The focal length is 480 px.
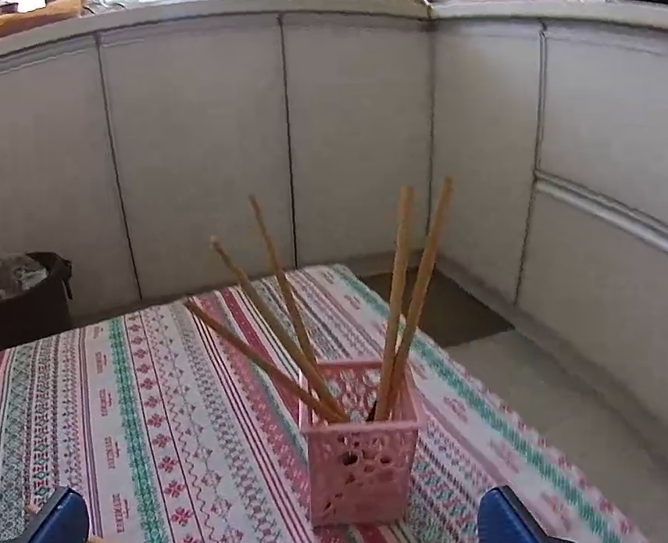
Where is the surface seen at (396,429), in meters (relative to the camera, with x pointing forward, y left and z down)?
(0.268, -0.037, 0.090)

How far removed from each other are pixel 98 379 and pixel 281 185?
0.760 meters

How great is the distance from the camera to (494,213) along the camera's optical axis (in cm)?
108.9

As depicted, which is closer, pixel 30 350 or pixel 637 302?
pixel 30 350

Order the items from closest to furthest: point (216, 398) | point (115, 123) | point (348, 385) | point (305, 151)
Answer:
1. point (348, 385)
2. point (216, 398)
3. point (115, 123)
4. point (305, 151)

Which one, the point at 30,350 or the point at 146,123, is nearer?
the point at 30,350

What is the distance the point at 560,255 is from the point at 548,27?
18.17 inches

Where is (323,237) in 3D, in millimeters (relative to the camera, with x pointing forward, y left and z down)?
(1239, 25, -87)

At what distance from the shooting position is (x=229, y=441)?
384 millimetres

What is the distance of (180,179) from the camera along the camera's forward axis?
1.022 metres

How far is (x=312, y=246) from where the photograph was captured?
123.3cm

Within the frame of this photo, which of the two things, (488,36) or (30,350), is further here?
(488,36)

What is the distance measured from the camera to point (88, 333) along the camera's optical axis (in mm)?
526

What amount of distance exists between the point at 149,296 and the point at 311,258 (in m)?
0.419

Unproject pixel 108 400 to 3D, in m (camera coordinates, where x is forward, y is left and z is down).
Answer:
(0.424, 0.221, 0.121)

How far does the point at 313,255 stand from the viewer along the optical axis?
4.095 ft

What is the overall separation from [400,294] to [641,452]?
76.4cm

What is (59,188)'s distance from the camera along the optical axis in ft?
2.978

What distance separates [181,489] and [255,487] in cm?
6.0

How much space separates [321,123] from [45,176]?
24.84 inches

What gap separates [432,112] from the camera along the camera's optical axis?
1218mm

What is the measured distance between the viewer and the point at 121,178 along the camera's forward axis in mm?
963

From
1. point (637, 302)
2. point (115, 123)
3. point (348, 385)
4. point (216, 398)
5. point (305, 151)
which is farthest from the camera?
point (305, 151)
